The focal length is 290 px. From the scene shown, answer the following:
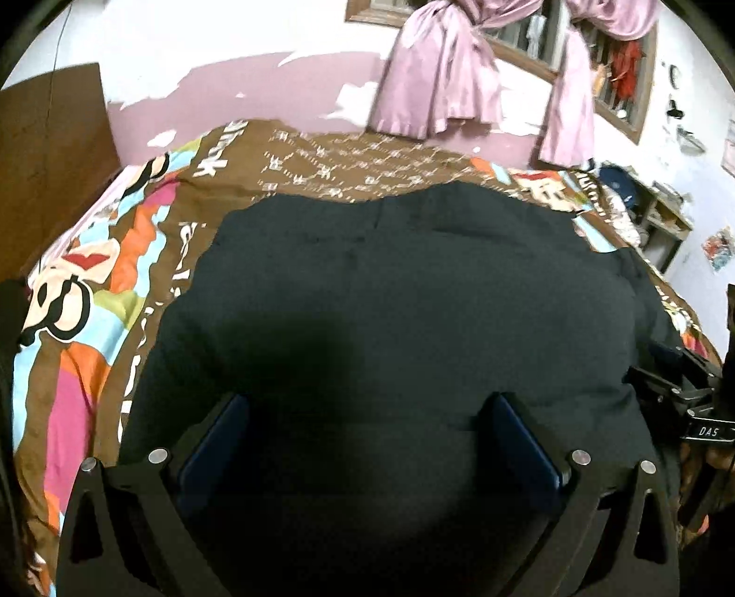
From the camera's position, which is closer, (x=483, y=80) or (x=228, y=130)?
(x=228, y=130)

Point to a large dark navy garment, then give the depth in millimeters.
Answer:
[411,296], 143 millimeters

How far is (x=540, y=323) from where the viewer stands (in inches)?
5.43

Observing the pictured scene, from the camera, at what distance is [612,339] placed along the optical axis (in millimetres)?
131

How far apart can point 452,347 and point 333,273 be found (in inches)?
2.80

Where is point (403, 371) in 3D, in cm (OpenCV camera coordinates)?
(1.5, 3.1, 12.0)

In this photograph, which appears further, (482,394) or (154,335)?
(154,335)

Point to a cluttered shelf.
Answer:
[655,216]

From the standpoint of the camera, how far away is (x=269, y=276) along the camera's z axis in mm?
147

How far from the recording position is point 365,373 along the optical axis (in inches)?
4.66

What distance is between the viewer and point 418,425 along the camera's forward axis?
10.5 cm

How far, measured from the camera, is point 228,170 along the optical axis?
49.5cm

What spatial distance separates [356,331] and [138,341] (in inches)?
9.99

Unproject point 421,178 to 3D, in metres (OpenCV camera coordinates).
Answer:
(0.124, -0.275, 0.612)

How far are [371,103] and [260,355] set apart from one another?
98.6cm

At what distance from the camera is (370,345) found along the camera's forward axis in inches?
4.98

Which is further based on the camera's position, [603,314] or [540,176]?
[540,176]

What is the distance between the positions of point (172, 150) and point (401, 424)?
0.812m

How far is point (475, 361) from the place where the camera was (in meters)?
0.125
